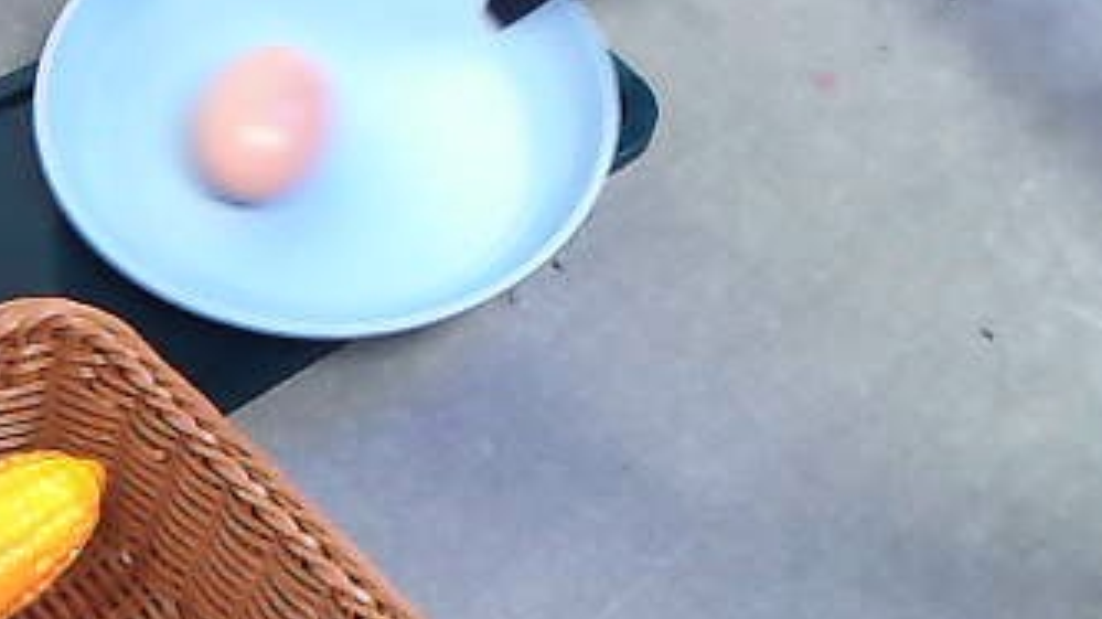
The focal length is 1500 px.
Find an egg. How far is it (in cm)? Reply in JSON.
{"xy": [259, 124], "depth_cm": 55.3}
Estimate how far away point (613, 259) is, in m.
0.578
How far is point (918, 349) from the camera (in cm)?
57.8
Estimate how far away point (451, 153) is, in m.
0.591
